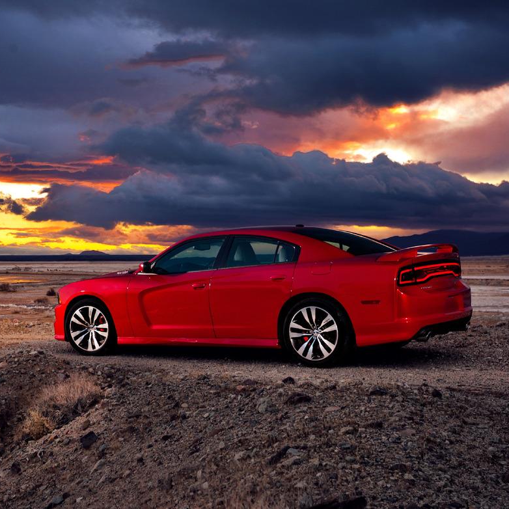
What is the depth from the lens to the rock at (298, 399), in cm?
635.2
